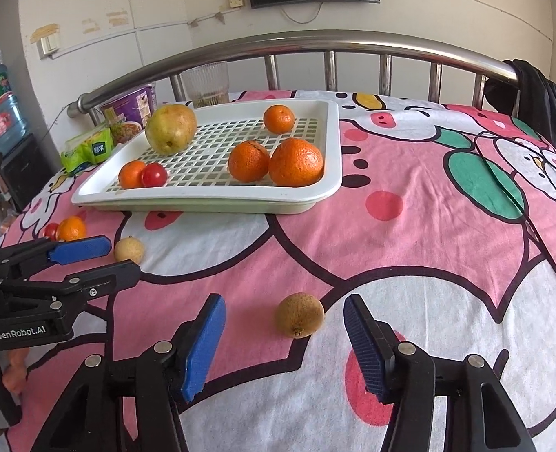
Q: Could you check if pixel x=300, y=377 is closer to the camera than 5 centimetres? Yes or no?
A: no
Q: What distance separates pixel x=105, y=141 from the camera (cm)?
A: 35.8 centimetres
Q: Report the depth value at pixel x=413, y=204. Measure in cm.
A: 20.2 centimetres
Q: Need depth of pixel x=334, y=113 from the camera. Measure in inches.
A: 11.4 inches
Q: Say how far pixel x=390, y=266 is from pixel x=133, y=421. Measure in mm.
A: 198 millimetres
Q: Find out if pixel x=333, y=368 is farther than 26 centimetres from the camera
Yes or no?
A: no
